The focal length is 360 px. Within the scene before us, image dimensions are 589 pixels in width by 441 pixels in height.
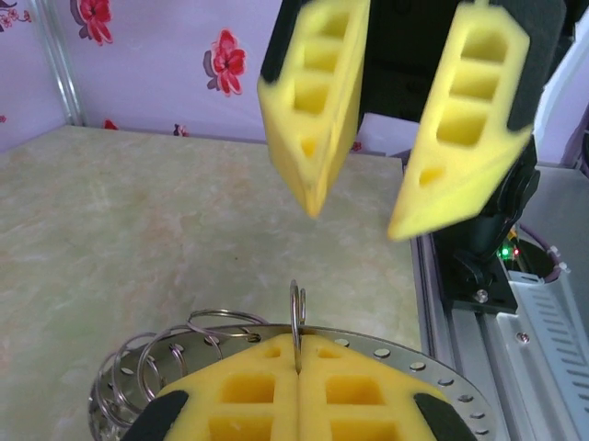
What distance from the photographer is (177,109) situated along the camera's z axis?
2.505 feet

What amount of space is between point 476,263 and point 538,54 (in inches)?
13.03

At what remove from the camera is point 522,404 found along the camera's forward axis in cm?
27.3

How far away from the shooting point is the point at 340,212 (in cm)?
50.1

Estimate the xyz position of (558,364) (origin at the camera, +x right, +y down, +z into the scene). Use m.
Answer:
(0.223, 0.122, 0.303)

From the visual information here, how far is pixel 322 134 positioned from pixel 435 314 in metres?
0.305

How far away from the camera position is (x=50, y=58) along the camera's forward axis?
2.392 ft

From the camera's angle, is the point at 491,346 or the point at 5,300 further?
the point at 5,300

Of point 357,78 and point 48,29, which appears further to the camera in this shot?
point 48,29

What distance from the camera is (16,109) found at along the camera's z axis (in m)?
0.678

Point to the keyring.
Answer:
[302, 307]

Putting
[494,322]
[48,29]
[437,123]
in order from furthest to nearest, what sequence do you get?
[48,29] → [494,322] → [437,123]

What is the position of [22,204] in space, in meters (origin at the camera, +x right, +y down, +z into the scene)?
(-0.379, -0.022, 0.498)

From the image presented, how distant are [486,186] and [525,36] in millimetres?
39

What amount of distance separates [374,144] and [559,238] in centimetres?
35.8

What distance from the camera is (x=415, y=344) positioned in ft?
1.039

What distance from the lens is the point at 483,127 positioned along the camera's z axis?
0.091 meters

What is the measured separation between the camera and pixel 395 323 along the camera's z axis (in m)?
0.336
